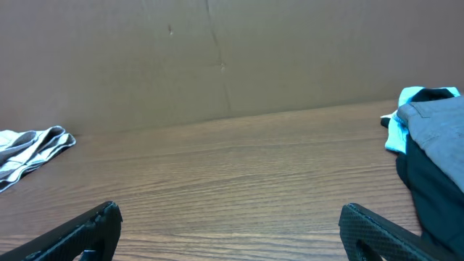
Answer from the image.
Query: how far do the fingers have to go forward to get to the black garment near (437, 194)
[1] 7.2 cm [2] 14.7 cm
Result: [2] 14.7 cm
Query: Does the black garment near (437, 194) appear on the left or right relative to the tool tip?
[1] right [2] left
Result: [1] right
